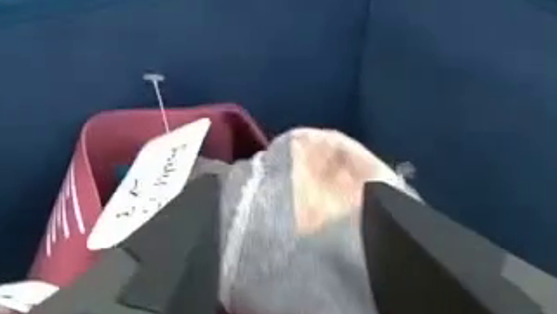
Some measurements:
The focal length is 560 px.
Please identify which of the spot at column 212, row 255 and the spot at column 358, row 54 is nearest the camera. the spot at column 212, row 255
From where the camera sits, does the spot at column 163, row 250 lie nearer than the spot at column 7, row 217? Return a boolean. true
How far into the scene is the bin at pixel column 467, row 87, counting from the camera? 0.213 m
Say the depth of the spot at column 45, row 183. 0.208 m
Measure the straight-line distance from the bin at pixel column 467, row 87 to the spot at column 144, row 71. 0.120 m
